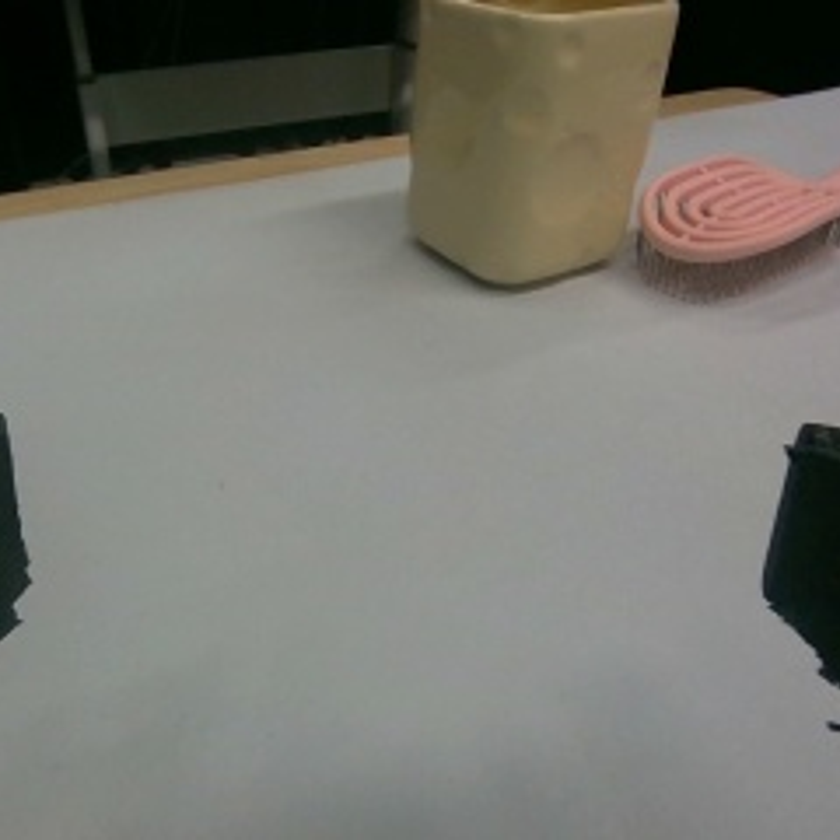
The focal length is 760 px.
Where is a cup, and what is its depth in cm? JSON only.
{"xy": [540, 71], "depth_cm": 27.6}
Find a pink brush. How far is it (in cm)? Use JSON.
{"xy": [736, 218], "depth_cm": 32.8}
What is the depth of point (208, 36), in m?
1.657
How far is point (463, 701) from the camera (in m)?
0.177
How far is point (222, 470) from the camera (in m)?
0.242
